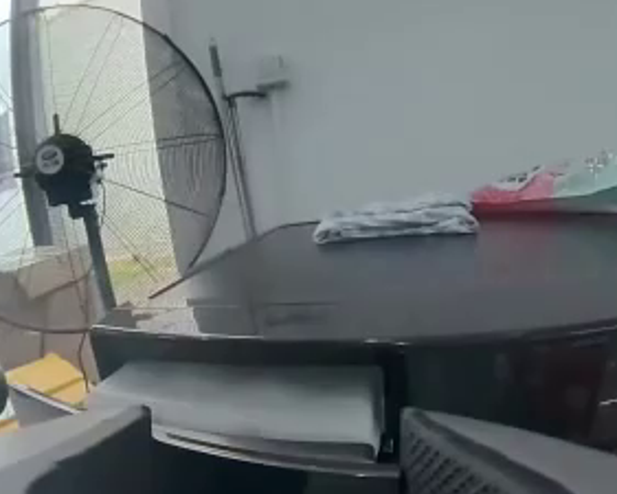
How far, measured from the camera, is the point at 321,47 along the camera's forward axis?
85.7cm

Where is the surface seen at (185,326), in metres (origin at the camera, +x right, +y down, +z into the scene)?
(-0.078, 0.051, 0.199)

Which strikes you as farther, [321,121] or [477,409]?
[321,121]

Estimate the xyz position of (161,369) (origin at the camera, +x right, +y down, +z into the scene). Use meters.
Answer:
(-0.093, 0.080, 0.192)

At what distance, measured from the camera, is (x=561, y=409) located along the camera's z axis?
0.439 ft

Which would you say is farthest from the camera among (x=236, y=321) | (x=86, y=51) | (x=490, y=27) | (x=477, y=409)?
(x=490, y=27)

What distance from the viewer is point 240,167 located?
90.5 centimetres

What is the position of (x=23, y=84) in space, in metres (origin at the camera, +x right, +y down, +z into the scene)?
(-1.459, -0.859, 1.251)

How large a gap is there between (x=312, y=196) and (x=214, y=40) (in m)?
0.565

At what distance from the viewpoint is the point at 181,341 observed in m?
0.186

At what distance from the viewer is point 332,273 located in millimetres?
274

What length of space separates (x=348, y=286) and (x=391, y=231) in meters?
0.178

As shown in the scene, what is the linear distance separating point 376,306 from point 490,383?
7.4cm

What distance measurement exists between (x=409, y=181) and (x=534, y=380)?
83.6 cm

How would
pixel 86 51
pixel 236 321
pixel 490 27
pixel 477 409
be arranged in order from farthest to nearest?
pixel 490 27 → pixel 86 51 → pixel 236 321 → pixel 477 409

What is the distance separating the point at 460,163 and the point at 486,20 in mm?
427

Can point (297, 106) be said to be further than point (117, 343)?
Yes

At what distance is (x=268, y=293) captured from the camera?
0.804 feet

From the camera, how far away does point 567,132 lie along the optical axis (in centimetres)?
83.6

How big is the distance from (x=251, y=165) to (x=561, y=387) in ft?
3.009

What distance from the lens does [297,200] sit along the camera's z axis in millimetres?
959

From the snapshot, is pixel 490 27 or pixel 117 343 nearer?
pixel 117 343

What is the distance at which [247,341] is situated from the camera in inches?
6.78
